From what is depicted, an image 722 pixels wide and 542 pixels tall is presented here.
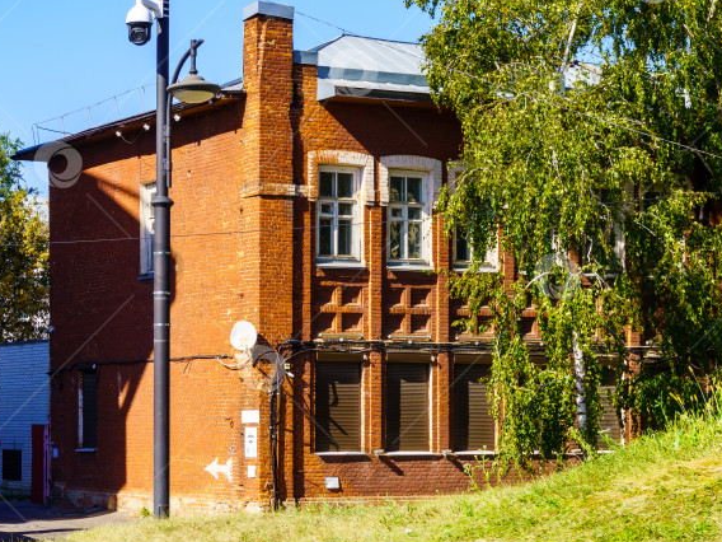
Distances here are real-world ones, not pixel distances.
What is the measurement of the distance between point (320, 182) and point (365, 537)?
10143mm

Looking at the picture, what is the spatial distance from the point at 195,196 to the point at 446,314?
210 inches

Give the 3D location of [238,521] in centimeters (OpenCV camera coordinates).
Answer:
(-185, 377, 1776)

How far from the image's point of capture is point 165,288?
56.2 ft

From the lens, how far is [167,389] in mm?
17336

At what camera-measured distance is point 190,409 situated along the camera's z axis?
2241cm

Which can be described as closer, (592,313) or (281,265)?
(592,313)

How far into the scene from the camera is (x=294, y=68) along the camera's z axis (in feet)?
70.6

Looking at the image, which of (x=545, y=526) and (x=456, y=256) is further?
(x=456, y=256)

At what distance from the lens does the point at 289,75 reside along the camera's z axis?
2136 cm

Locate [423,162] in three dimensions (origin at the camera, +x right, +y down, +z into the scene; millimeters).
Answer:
(1177, -2035, 22240)

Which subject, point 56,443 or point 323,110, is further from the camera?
point 56,443

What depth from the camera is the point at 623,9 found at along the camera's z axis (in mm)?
18587

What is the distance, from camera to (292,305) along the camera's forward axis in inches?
832

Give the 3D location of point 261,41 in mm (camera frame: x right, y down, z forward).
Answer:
(-1780, -4091, 21143)

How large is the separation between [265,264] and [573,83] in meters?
6.23

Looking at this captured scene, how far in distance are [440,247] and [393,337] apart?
192 cm

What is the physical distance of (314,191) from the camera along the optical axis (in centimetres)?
2136

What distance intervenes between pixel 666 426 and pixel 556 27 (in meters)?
6.37

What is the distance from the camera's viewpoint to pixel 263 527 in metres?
16.0

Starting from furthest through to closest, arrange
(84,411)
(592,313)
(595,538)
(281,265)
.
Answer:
(84,411) > (281,265) > (592,313) > (595,538)

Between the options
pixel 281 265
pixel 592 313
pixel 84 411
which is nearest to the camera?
pixel 592 313

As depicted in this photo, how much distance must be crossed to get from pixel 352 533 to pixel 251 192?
9089 millimetres
